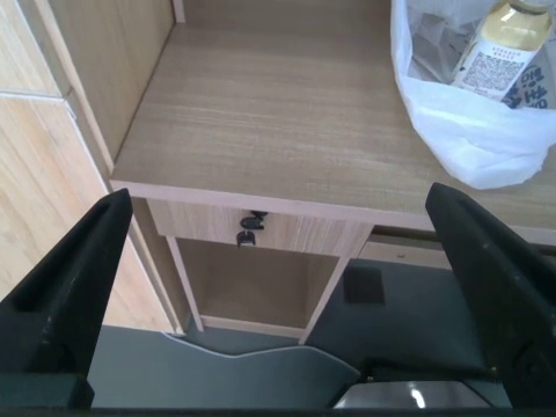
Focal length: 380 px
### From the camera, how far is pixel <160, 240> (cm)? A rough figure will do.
Around 61 cm.

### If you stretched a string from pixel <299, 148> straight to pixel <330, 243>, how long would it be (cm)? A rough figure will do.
Around 14 cm.

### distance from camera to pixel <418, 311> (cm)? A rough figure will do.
Around 109 cm.

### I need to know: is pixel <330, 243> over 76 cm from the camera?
No.

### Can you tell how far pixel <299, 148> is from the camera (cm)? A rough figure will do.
Around 45 cm.

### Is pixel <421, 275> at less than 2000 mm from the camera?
Yes.

